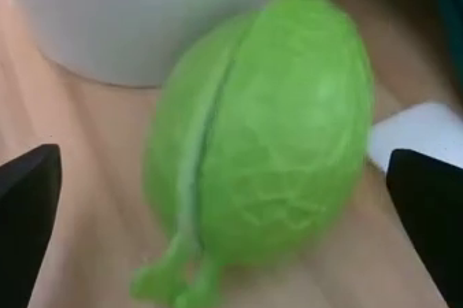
- What distance lies between the fruit located at (259, 150) and the tips of the gripper in centimeters? Roughly is fine.
- roughly 2 centimeters
